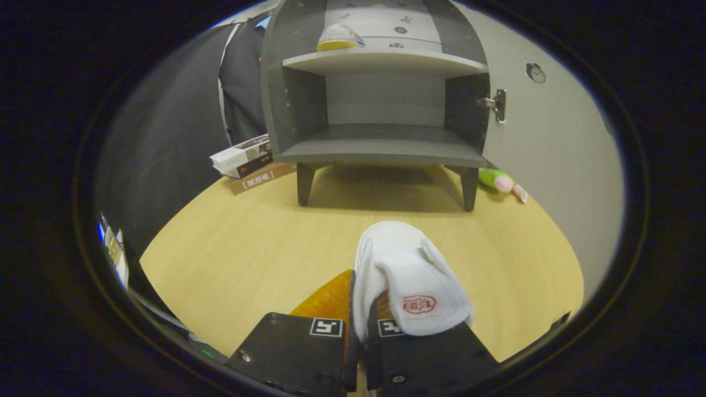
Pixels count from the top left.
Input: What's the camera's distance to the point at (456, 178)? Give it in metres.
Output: 0.433
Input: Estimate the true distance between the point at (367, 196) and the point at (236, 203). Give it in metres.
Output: 0.317
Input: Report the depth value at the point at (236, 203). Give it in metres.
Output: 0.369
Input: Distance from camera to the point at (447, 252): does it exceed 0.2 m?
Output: yes
